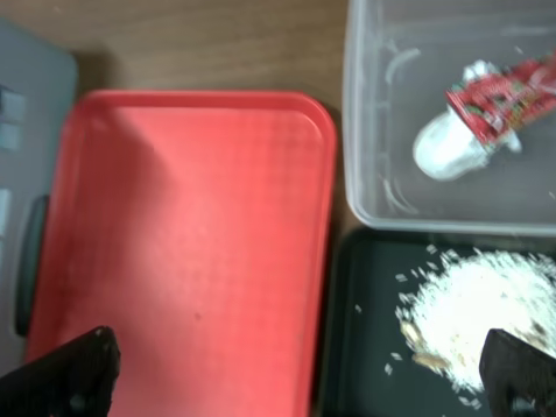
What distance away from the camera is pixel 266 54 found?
0.37 m

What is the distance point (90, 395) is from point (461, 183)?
0.983 ft

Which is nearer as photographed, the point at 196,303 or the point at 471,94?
the point at 471,94

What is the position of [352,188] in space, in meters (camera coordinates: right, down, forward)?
(0.047, -0.013, 0.233)

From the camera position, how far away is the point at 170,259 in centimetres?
37.8

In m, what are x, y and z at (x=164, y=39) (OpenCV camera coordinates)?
(-0.121, -0.183, 0.412)

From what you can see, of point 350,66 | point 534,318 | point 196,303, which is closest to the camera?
point 350,66

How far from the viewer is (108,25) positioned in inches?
17.20

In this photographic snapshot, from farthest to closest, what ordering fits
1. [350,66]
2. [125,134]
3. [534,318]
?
[125,134], [534,318], [350,66]

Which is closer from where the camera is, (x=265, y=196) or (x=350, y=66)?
(x=350, y=66)

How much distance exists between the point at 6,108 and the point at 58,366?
393 mm

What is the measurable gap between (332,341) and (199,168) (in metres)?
0.20

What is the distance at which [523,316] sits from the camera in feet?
0.92

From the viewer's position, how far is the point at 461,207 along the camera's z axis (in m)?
0.30

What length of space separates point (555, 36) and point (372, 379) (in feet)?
1.04

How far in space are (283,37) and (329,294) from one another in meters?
0.25

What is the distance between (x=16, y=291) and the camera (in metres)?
0.40

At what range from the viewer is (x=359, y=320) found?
0.32 meters

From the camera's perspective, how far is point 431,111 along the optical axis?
317mm

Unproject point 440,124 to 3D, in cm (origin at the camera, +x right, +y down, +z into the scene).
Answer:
(12.7, -6.6, 28.8)

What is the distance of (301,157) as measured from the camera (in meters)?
0.35

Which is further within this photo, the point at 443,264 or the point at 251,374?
the point at 251,374
